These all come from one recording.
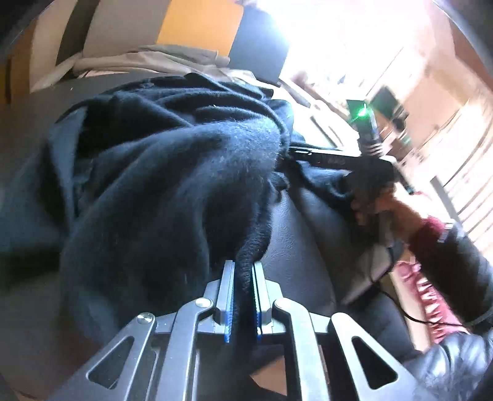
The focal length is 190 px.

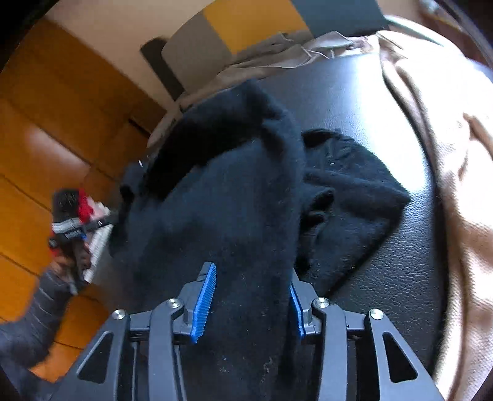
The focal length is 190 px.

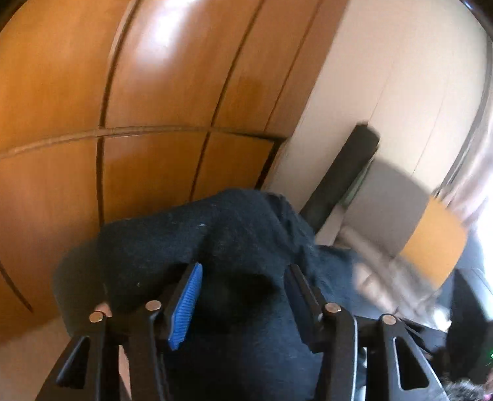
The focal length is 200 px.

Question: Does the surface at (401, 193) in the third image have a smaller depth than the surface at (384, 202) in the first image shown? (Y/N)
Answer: N

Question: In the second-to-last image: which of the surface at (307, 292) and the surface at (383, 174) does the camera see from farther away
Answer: The surface at (383, 174)

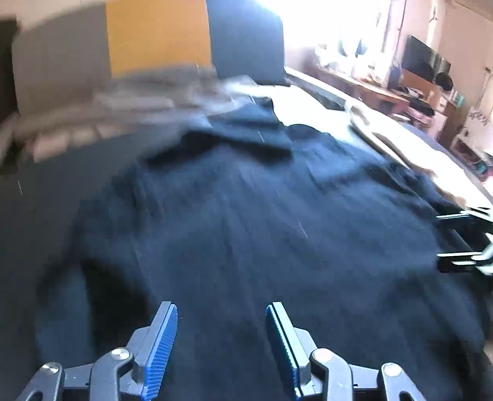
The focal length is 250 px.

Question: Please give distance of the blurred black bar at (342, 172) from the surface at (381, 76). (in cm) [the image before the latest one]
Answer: Roughly 69.0cm

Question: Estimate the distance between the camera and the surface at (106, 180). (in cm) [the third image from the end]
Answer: Roughly 97.1cm

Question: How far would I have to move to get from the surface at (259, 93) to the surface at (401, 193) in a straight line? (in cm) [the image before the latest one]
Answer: Roughly 81.9cm

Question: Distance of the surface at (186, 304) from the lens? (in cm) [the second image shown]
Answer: Roughly 7.2cm

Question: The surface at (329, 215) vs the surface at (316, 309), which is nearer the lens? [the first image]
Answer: The surface at (316, 309)

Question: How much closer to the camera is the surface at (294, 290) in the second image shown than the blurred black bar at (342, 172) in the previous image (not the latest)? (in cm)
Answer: 89.5cm

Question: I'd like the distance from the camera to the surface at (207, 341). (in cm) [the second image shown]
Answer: Roughly 10.9cm

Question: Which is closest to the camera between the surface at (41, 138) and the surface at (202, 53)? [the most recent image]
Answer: The surface at (41, 138)

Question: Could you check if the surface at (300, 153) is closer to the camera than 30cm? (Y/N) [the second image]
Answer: Y

